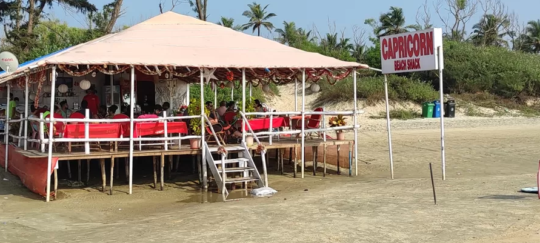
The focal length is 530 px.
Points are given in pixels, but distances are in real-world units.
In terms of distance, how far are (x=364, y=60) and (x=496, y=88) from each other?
923cm

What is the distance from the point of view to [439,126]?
2579 centimetres

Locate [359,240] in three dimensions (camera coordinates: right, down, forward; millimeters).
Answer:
(1145, 1540, 7020)

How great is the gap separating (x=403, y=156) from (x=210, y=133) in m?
7.43

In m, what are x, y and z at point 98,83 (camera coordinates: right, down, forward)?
(-5.48, -1.20, 16.72)

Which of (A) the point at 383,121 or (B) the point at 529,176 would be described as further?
(A) the point at 383,121

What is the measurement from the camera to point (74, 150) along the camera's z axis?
12.3m

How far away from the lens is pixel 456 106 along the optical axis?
31279mm

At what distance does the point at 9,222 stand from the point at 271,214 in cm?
439

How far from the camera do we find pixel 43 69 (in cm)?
1033

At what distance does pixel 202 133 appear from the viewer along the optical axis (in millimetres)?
12012

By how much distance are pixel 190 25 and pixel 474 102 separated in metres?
22.4

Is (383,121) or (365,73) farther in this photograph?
(365,73)

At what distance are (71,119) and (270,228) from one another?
5.34 m

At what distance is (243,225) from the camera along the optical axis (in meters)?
8.01

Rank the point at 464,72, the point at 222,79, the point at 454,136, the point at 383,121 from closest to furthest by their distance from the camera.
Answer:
1. the point at 222,79
2. the point at 454,136
3. the point at 383,121
4. the point at 464,72

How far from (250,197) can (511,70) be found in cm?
2888

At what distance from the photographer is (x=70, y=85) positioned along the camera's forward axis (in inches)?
649

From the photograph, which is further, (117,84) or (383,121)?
(383,121)

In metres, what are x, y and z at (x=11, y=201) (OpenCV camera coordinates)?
(-5.26, 1.63, 10.68)

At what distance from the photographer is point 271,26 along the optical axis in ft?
158

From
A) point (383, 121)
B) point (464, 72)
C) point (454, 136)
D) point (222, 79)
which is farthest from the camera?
point (464, 72)

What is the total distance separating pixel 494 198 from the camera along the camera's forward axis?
9.63 m
